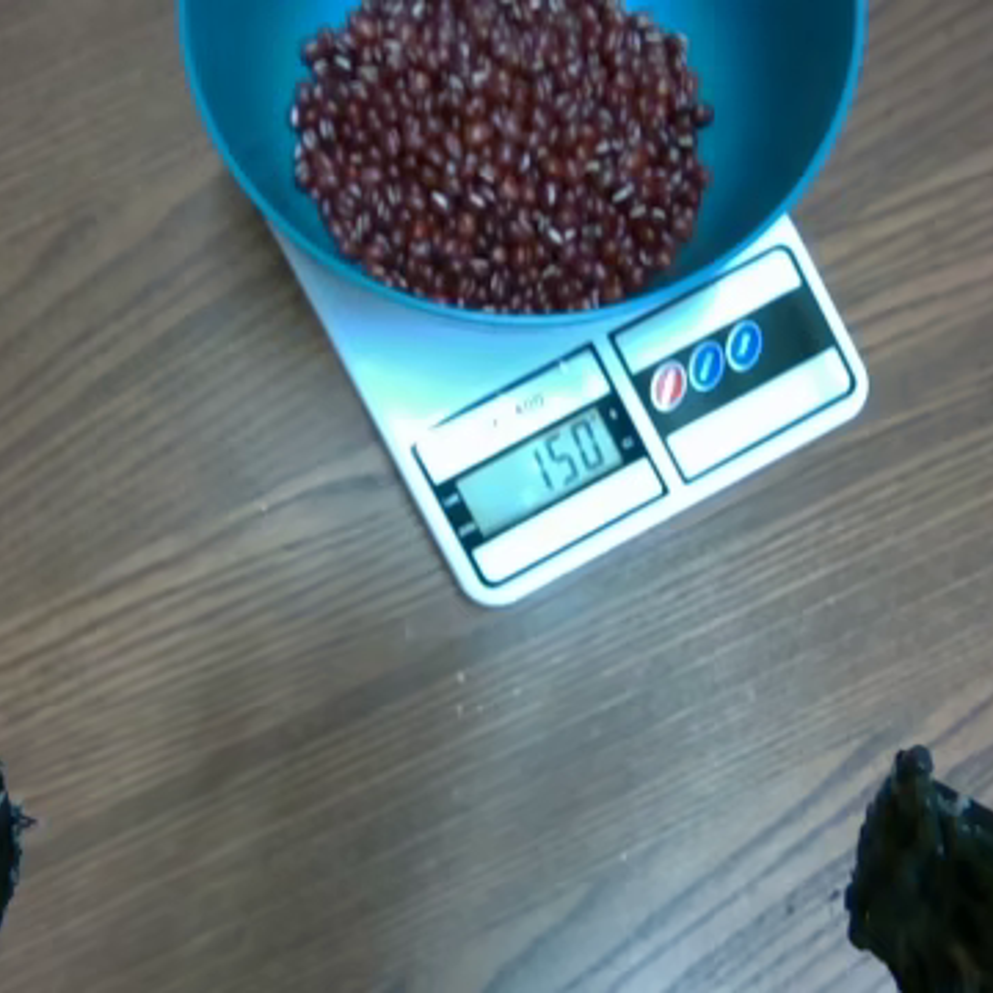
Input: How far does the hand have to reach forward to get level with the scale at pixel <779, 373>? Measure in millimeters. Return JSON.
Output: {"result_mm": 212}
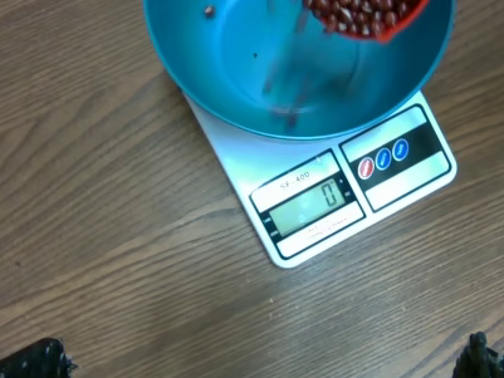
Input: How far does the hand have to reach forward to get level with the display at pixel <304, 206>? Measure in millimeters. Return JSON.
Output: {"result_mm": 193}
